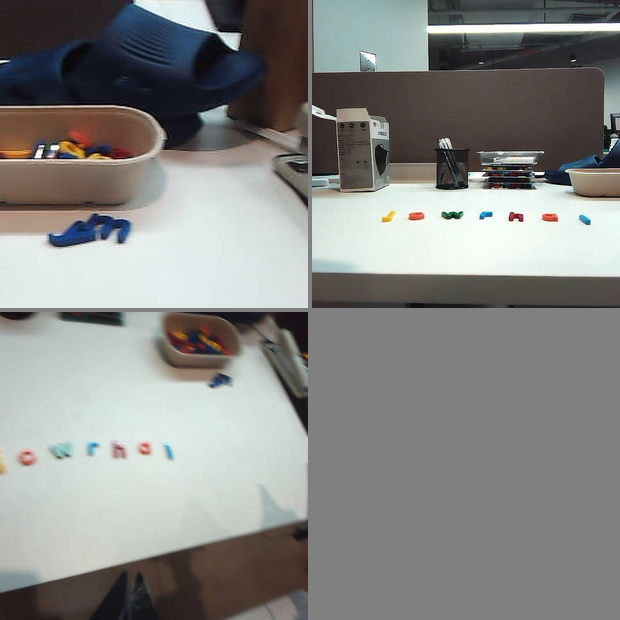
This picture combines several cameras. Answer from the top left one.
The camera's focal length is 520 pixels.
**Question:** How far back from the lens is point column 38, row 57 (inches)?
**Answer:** Somewhere near 22.3 in.

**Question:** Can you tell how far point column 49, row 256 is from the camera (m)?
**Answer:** Looks like 0.358 m.

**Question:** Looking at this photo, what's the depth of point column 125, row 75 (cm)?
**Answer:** About 50.0 cm.

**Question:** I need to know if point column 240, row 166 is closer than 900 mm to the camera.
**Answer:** yes

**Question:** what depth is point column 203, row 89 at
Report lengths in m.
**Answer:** 0.484 m or so.

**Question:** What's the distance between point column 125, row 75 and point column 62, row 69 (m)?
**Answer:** I get 0.079 m.

